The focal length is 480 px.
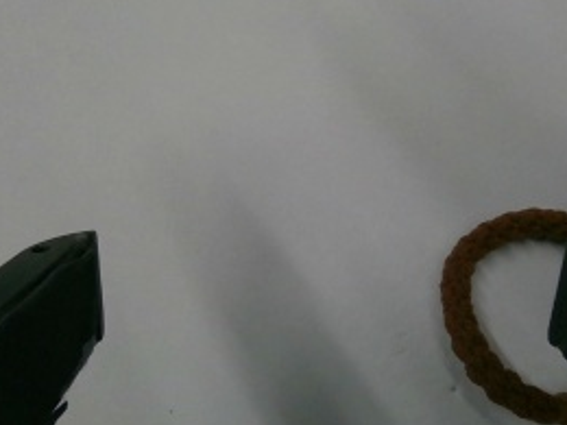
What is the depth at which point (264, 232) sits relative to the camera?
0.472 ft

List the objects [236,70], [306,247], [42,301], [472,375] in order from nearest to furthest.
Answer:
[42,301]
[472,375]
[306,247]
[236,70]

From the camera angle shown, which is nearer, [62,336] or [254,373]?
[62,336]

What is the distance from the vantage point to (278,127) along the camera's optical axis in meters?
0.152

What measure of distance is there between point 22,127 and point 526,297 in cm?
17.4

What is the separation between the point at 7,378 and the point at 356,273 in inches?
3.81

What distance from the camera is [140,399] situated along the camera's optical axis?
137 millimetres

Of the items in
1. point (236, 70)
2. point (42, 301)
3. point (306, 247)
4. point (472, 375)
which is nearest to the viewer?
point (42, 301)

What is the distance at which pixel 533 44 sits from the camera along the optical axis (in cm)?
14.3

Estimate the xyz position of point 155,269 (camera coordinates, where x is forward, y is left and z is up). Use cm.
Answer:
(14.7, 4.0, -1.8)

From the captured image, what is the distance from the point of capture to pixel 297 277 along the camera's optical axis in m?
0.138

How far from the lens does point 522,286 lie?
0.126 meters

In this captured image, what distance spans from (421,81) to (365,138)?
2.5cm

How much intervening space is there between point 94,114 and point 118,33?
0.033m

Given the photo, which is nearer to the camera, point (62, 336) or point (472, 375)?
point (62, 336)

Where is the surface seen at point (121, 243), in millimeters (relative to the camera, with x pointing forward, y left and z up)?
(152, 52, -10)

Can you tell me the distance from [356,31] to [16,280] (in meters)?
0.131

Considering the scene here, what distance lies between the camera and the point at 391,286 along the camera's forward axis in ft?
0.435

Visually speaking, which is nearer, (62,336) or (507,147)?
(62,336)

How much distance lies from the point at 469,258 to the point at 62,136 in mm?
140

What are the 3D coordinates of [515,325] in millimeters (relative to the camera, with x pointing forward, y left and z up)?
(124, -60, -30)

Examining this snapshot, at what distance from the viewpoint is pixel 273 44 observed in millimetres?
161

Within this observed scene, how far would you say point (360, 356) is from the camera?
0.129 metres
